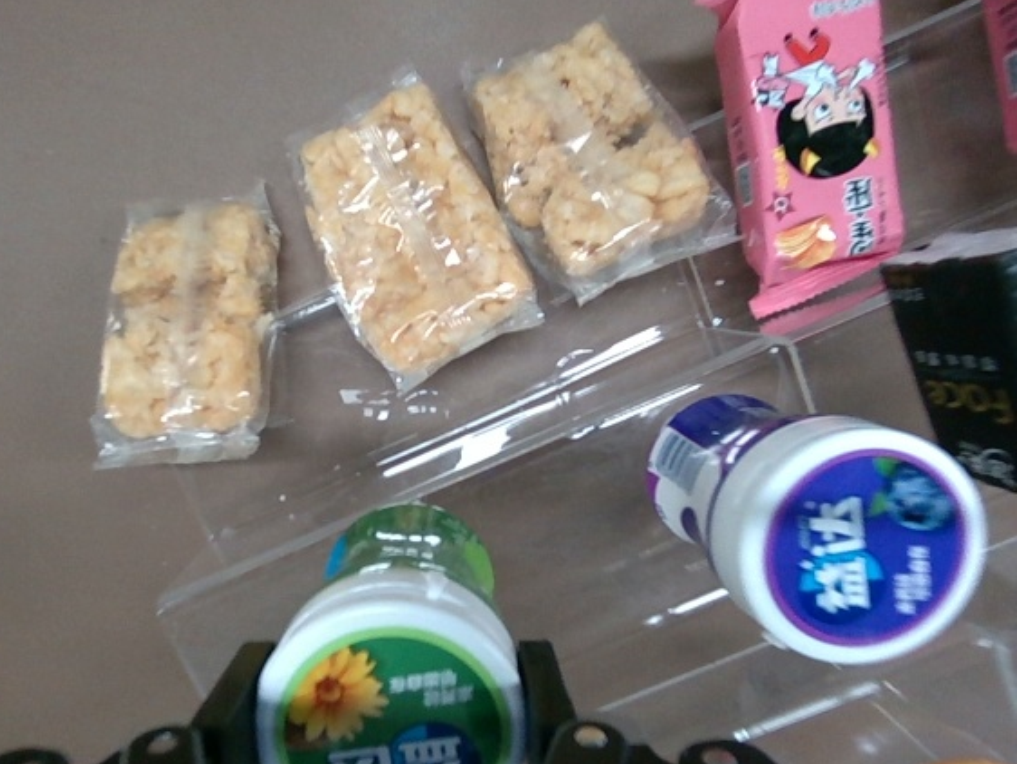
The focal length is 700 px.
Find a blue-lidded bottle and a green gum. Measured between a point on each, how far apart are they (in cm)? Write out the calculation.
Blue-lidded bottle: pixel (853, 536), depth ~ 15.1 cm
Green gum: pixel (391, 717), depth ~ 13.4 cm
Difference in the image plane ~ 10.4 cm
Depth difference = 15.1 - 13.4 = 1.7 cm
Total distance = sqrt(difference in the image plane**2 + depth difference**2) = sqrt(10.4**2 + 1.7**2) = 10.5 cm
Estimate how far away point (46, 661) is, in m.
0.339
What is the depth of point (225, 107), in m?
0.304
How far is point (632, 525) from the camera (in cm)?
32.7
